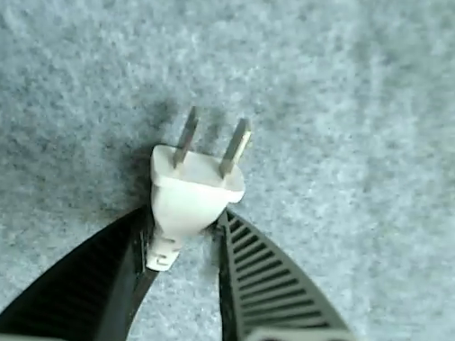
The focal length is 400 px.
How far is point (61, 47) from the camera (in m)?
0.11
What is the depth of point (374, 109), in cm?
12.0
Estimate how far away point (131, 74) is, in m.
0.12
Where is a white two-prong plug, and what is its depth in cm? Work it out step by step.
Location: (195, 185)
Edges: (152, 186), (242, 195)
Size in pixels = √((242 − 152)² + (195 − 186)²) = 90 px
Physical size ≈ 2.6 cm
Distance = focal length × physical size / size in pixels = 400 × 2.6 / 90 = 11.6 cm
